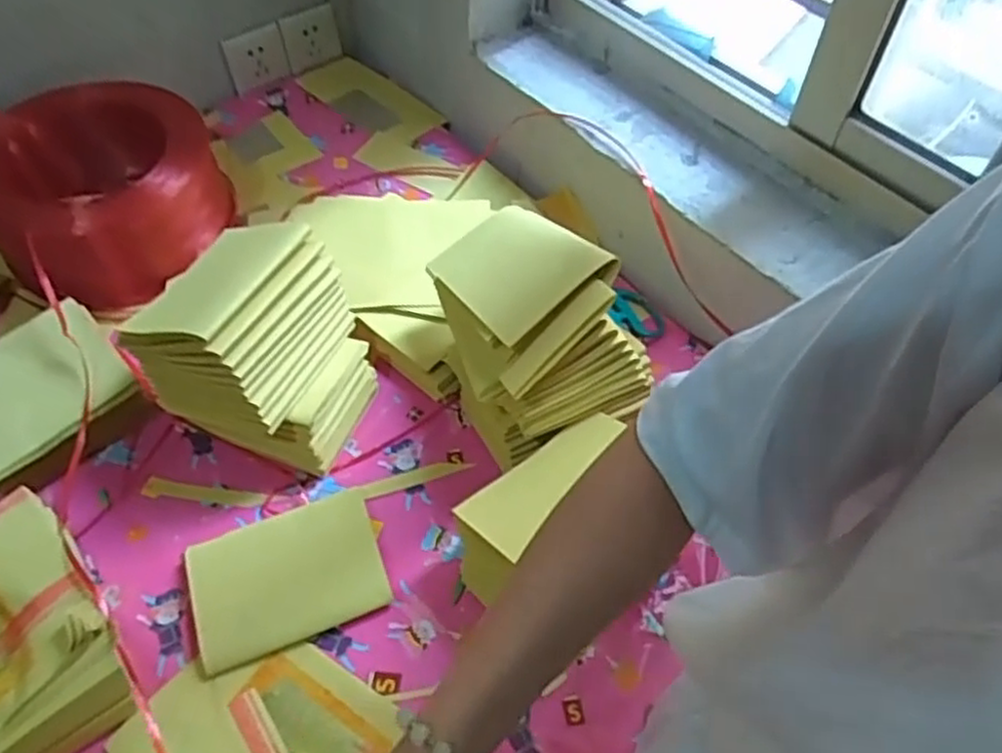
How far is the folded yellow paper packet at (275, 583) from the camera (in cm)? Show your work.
Endpoints: (192, 615), (377, 546)
Physical size ≈ 17.6 cm
Size in pixels = √((377 − 192)² + (615 − 546)²) = 197 px
Focal length ≈ 750 px
Distance = focal length × physical size / size in pixels = 750 × 17.6 / 197 = 67.0 cm
